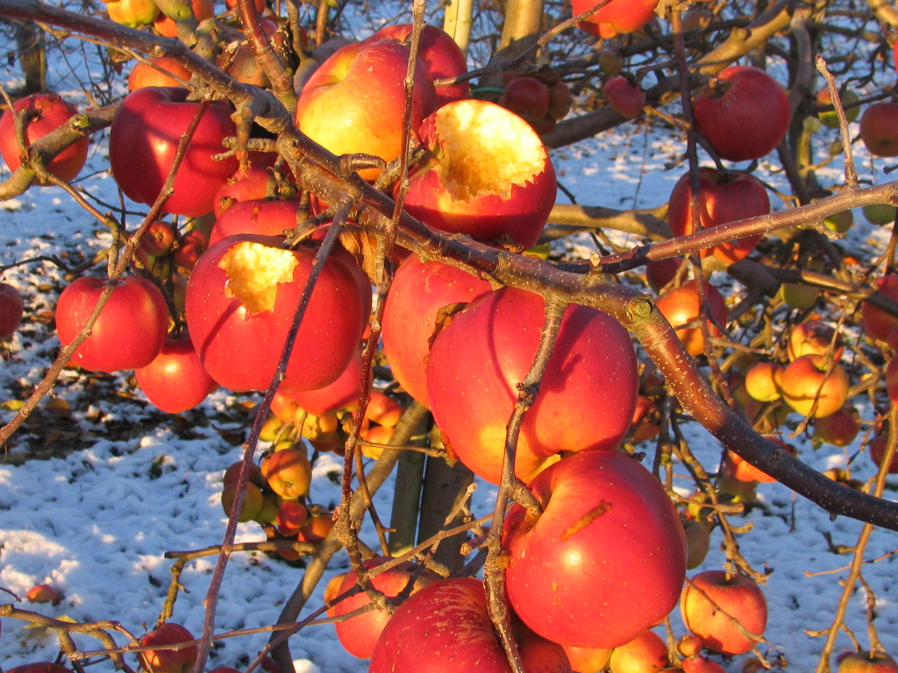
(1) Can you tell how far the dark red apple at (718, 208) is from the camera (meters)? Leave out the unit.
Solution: 0.729
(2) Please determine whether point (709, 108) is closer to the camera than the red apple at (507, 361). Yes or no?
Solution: No
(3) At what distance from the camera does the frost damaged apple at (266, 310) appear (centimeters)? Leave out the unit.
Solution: 45.2
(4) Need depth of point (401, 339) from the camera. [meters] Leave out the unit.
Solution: 0.442
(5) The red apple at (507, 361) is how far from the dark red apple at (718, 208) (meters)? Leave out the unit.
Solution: 0.385
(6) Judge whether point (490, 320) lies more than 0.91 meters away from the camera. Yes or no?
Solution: No
